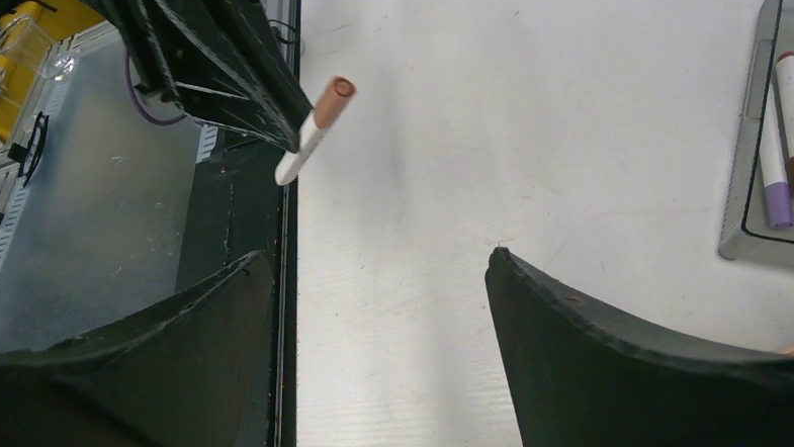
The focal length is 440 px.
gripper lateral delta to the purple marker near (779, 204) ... Right by 276 millimeters.
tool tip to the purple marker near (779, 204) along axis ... 111 millimeters.
